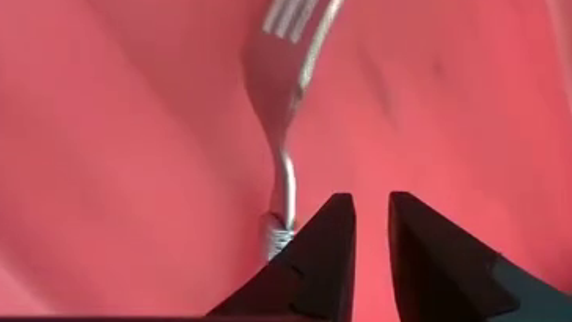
### How far to the side of the end effector does the fork at (280, 52) lie? Tell me briefly.
Roughly 2.3 cm to the left.

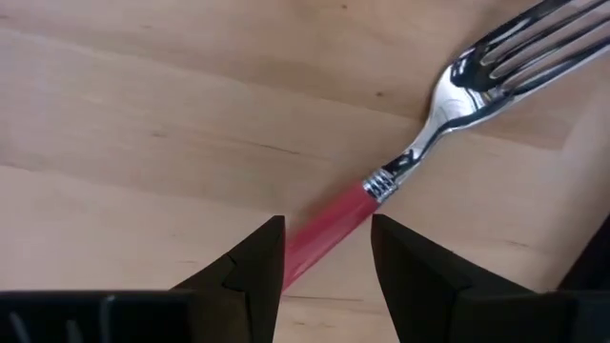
### How far to the side of the end effector does the fork at (477, 90) lie? Tell me briefly.
Roughly 4.7 cm to the right.

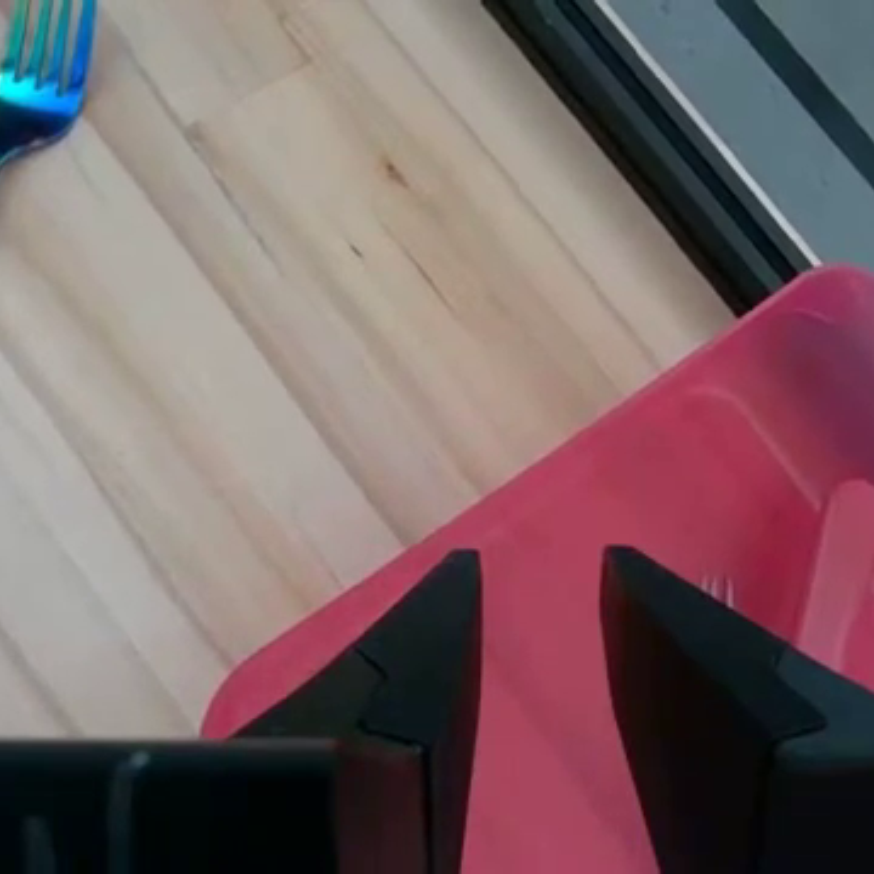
### How far to the side of the end effector does the blue fork at (40, 81) lie? Tell me briefly.
Roughly 13.4 cm to the left.

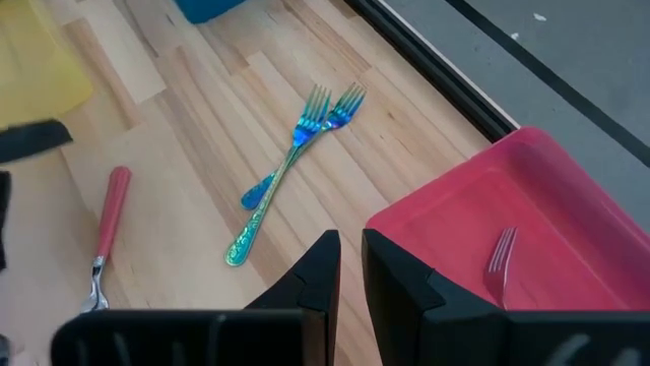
### How far to the side of the end effector does the blue fork at (315, 113) lie? Tell me briefly.
Roughly 1.9 cm to the left.

